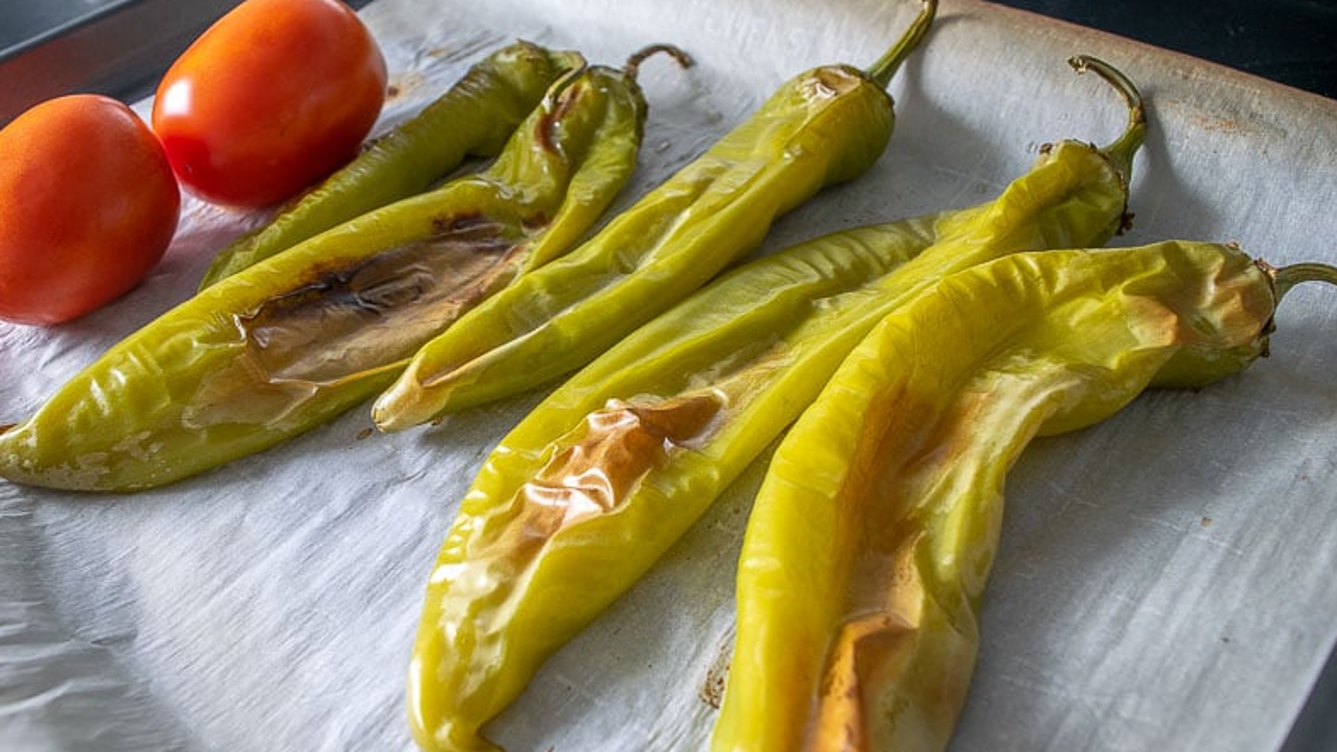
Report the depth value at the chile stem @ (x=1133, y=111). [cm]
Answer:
46.5
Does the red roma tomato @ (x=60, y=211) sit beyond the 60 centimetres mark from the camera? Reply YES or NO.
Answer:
NO
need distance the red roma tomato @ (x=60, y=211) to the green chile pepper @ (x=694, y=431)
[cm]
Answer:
14.9
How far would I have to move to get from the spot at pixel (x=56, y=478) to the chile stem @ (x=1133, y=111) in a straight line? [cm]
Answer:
24.5
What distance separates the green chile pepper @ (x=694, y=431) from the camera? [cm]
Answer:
41.5
